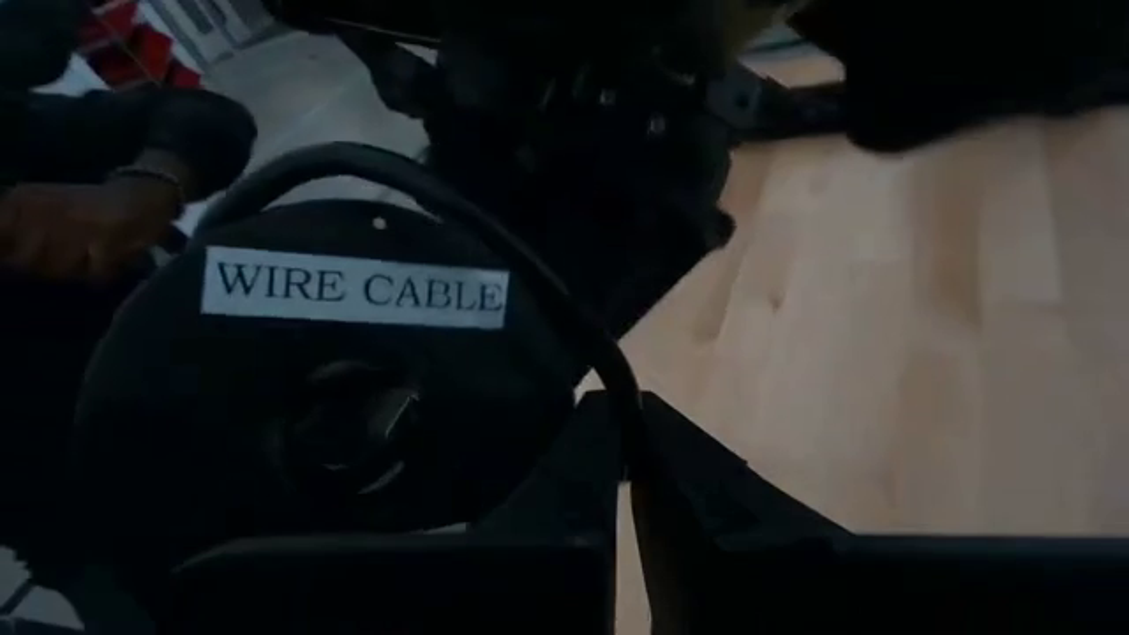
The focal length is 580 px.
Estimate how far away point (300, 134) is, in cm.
344.4
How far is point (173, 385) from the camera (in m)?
0.099
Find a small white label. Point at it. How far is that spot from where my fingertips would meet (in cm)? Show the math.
Where the fingertips would meet: pixel (624, 418), depth ≈ 10.9 cm
Small white label: pixel (260, 283), depth ≈ 10.1 cm
Forward = object depth − fingertip depth = 10.1 − 10.9 = -0.8 cm
Right of the fingertips ≈ -6.5 cm
Down from the fingertips ≈ -2.5 cm
Straight-line distance = √(forward² + right² + down²) = √((-0.8)² + (-6.5)² + (-2.5)²) = 7.0 cm
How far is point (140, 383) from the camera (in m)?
0.098
